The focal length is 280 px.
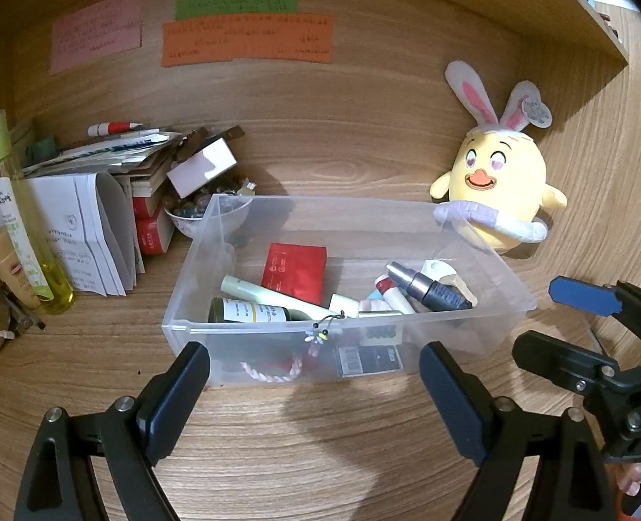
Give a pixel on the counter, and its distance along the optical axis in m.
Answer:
[315,454], 0.152 m

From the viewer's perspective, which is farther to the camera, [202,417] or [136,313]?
[136,313]

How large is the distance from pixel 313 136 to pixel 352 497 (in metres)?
0.381

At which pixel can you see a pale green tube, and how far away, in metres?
(269, 295), 0.224 metres

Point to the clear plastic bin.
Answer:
(269,348)

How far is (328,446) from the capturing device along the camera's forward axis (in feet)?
0.515

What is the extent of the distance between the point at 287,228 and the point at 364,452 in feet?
0.705

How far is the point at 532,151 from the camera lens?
0.279m

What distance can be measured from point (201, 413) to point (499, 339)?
0.795 ft

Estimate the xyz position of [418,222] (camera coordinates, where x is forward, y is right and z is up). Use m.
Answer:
(0.304, 0.110, 0.043)

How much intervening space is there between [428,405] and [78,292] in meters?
0.366

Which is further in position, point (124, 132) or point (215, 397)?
point (124, 132)

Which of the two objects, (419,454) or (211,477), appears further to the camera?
(419,454)

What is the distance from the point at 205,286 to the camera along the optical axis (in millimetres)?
195

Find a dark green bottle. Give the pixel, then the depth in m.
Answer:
(250,313), 0.174 m

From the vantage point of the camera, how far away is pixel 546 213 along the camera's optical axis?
327mm

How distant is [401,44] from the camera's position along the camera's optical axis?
0.942ft

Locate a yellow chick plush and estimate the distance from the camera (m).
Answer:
(500, 186), 0.296 m

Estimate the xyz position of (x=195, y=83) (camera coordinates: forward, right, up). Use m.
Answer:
(0.271, -0.149, 0.215)

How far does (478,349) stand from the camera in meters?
0.203

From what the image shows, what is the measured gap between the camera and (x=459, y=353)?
0.200m

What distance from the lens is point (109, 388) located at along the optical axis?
0.527ft

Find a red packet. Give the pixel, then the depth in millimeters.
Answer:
(294,272), 254 millimeters
